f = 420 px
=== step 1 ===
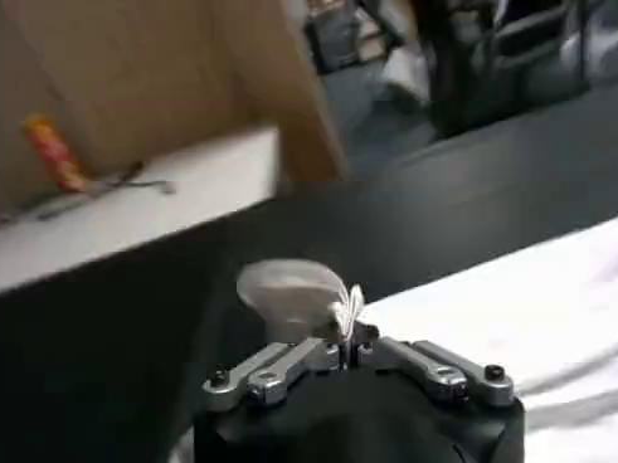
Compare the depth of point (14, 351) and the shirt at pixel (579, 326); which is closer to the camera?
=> The shirt at pixel (579, 326).
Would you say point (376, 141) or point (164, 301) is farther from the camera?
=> Point (376, 141).
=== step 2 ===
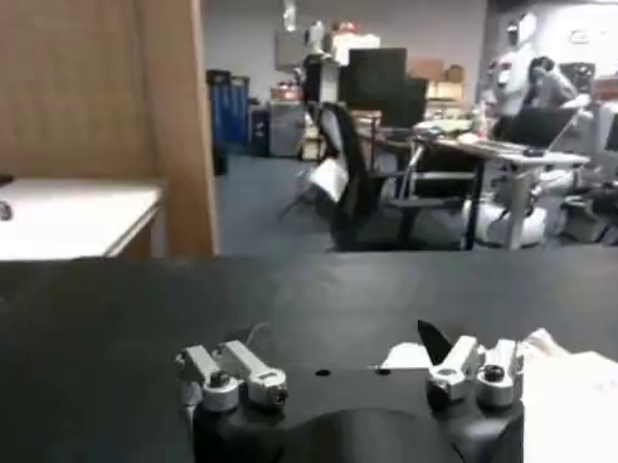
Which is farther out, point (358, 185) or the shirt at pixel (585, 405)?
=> Point (358, 185).
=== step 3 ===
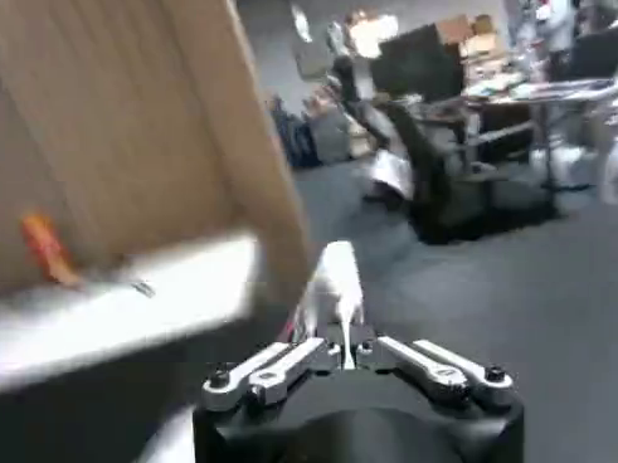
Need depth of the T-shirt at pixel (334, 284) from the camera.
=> Roughly 238 mm.
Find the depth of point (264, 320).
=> Roughly 630 mm.
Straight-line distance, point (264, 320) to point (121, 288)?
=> Roughly 550 mm.
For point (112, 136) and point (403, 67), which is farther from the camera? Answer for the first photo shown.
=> Point (403, 67).
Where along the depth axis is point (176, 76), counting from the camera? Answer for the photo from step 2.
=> Roughly 1043 mm.
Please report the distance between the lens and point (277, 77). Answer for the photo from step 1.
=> Roughly 1087 mm.
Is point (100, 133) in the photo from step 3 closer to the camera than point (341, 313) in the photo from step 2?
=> Nope.
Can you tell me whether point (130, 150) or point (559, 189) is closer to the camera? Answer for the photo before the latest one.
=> Point (130, 150).
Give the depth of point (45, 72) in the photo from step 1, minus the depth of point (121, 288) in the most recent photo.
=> 193 mm.
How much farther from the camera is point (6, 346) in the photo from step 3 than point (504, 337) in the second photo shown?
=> 461 mm.
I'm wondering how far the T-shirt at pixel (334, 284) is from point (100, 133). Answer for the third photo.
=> Roughly 1318 mm.
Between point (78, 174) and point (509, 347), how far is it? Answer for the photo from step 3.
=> Roughly 1347 mm.
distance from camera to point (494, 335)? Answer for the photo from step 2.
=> Roughly 424 mm.
